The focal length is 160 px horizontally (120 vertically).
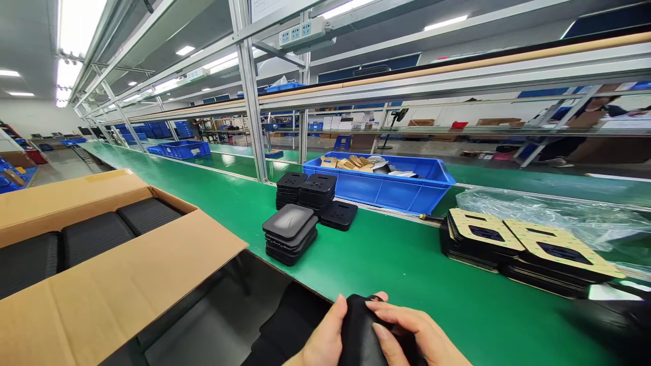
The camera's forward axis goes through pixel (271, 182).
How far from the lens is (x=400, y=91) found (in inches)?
22.91

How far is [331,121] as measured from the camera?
12.714 ft

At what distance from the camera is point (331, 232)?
0.486 m

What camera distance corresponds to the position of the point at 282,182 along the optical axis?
0.560m

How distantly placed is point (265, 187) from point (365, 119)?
12.618ft

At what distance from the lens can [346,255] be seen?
1.316ft

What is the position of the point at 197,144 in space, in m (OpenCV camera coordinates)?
(-0.766, -0.523, 1.639)

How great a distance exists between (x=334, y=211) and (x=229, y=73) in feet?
3.908

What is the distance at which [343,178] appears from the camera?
61.9cm

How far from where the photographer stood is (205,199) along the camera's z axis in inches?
31.11

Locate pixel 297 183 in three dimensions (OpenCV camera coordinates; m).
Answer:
(0.087, 0.007, 0.544)

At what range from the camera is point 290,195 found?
21.58 inches

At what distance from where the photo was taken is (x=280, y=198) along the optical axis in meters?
0.572

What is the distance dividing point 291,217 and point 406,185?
1.331ft

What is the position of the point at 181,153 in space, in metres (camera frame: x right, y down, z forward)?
(-0.920, -0.386, 1.620)
